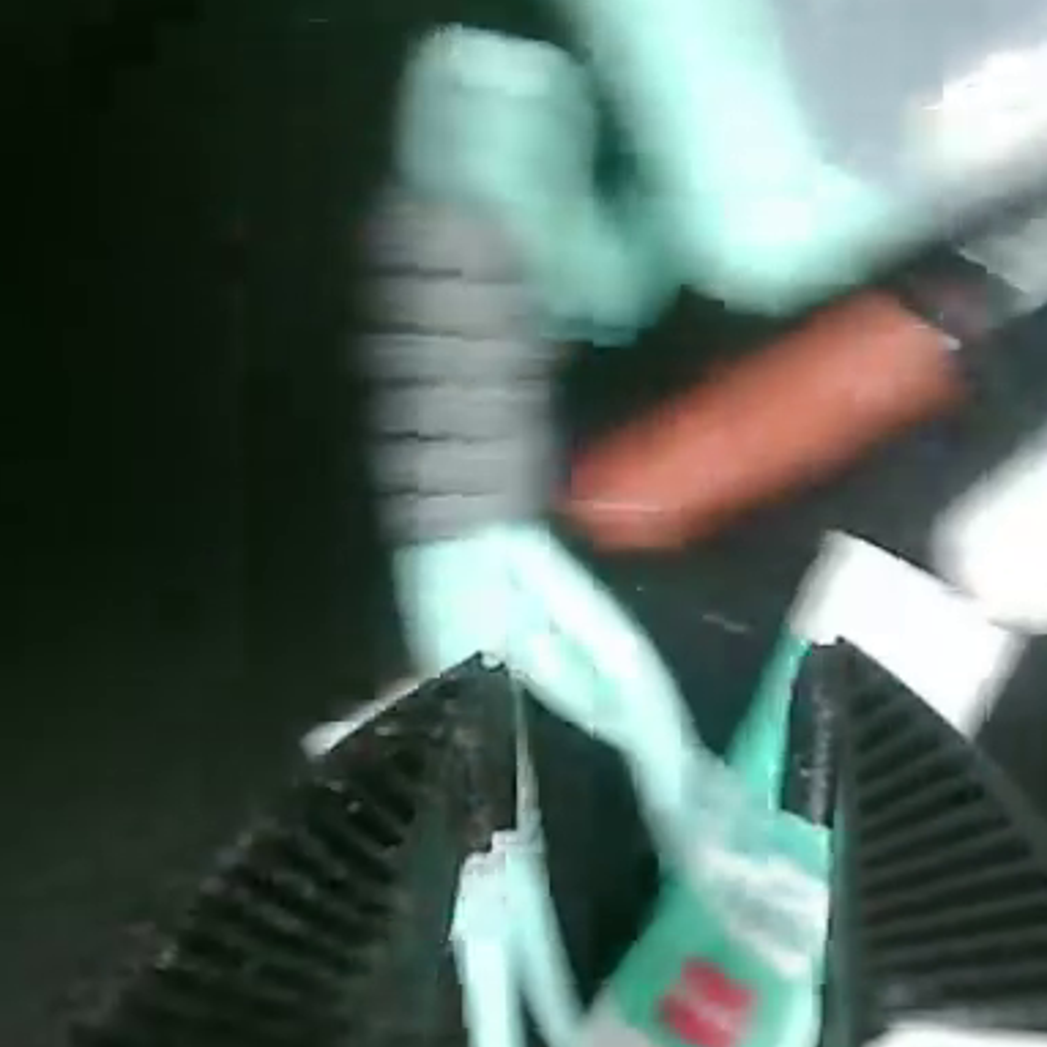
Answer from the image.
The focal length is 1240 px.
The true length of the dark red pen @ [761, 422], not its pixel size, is 4.9 centimetres.
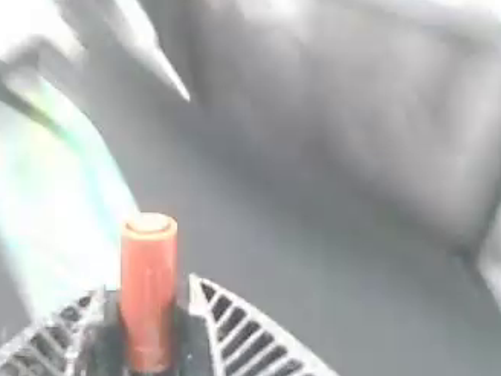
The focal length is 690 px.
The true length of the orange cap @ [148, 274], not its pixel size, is 2.9 centimetres.
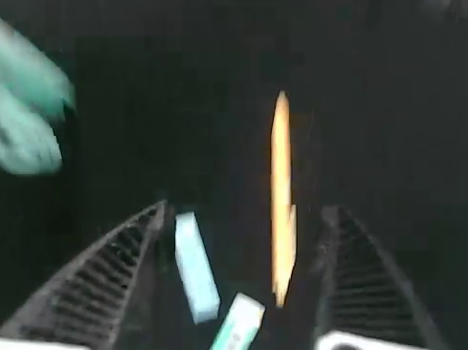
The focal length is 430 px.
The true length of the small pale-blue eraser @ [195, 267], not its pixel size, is 7.1 centimetres.
